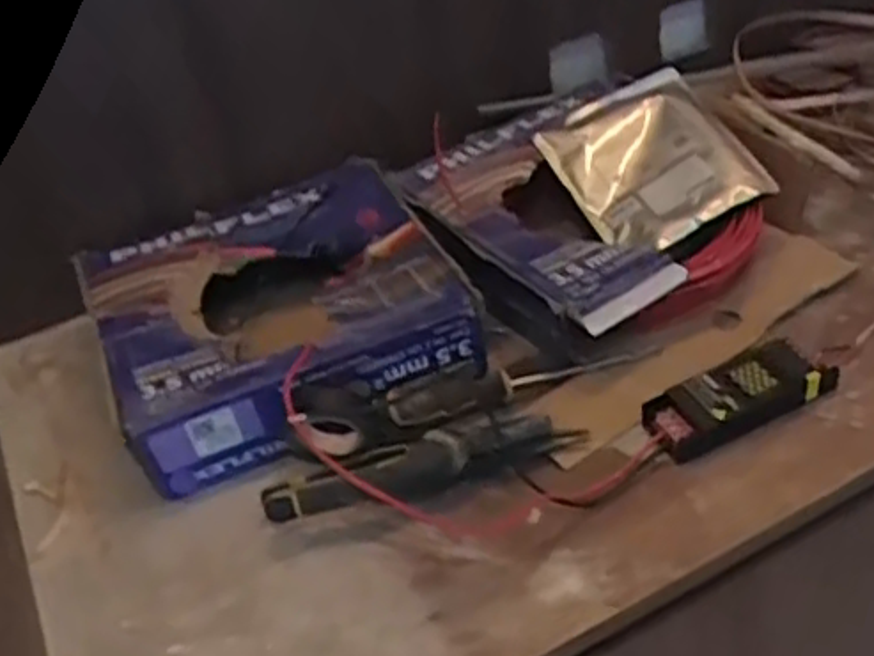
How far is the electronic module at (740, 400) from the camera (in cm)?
73.1
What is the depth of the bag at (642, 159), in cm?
88.2
